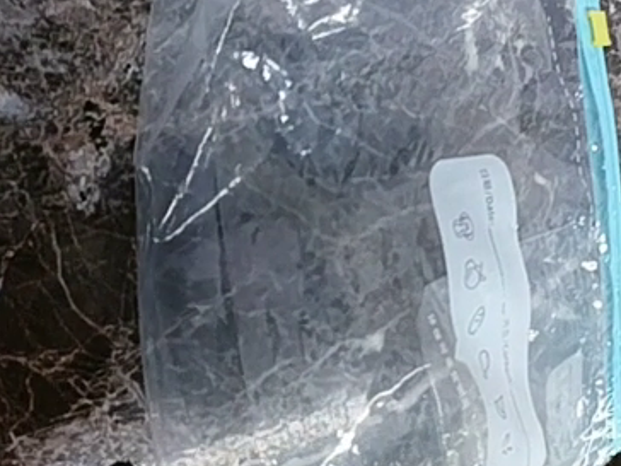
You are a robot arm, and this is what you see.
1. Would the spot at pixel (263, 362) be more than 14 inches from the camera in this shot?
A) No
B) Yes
A
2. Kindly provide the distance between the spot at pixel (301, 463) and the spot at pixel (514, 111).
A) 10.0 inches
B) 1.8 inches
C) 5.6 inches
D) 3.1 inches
C
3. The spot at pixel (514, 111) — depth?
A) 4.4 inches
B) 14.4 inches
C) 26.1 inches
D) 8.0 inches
D
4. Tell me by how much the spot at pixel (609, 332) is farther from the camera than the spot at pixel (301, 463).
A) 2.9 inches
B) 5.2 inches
A
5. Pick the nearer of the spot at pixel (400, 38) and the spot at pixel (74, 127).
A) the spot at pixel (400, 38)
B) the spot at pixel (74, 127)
B
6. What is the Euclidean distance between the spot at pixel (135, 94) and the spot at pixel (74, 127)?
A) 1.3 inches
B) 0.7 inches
B
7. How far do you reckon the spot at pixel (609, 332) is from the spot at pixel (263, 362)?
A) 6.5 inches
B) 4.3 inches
A
